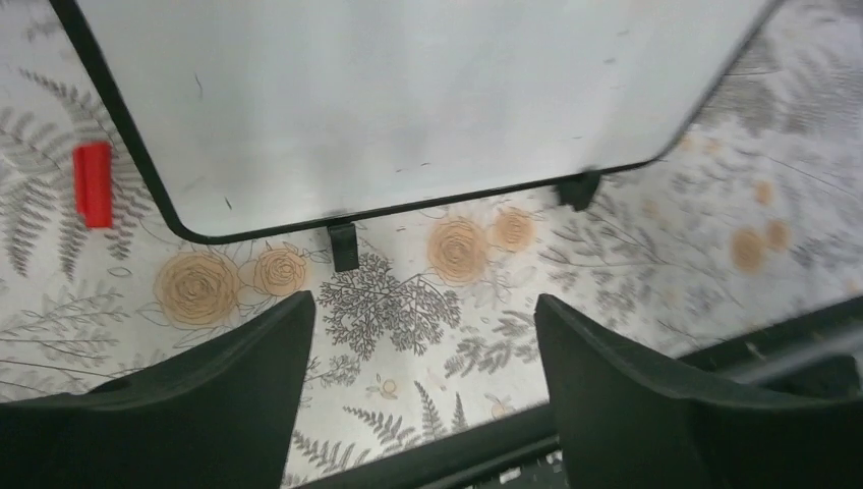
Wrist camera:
I need to know whether the small red cap near (94, 183) is less than 93 millimetres from the hand's fingertips.
Answer:
No
I want to know the distance between the gripper fingertips and the whiteboard near (407, 91). Give it in millimetres.
Answer:
Around 89 millimetres, I'd say.
